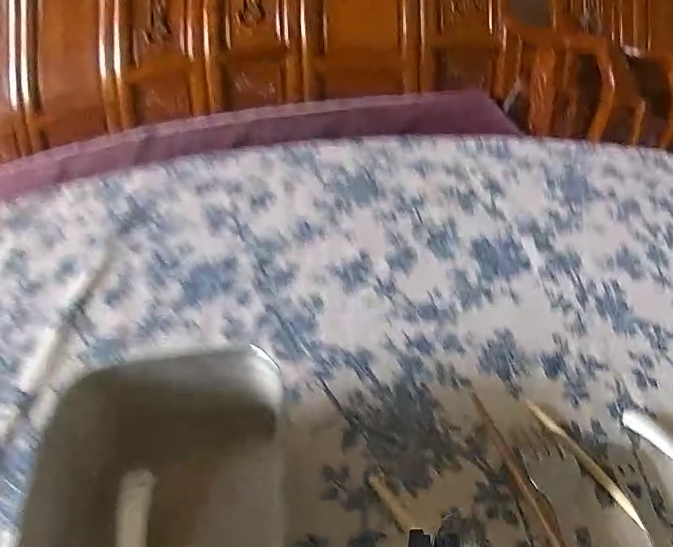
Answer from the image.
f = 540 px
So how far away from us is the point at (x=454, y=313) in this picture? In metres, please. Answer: About 0.367 metres.
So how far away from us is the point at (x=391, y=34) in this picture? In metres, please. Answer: About 1.192 metres.
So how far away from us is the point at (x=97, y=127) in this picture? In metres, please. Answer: About 1.237 metres.
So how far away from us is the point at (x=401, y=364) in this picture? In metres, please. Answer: About 0.327 metres.
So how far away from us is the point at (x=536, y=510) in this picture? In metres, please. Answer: About 0.232 metres.
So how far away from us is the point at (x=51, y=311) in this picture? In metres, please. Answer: About 0.416 metres.
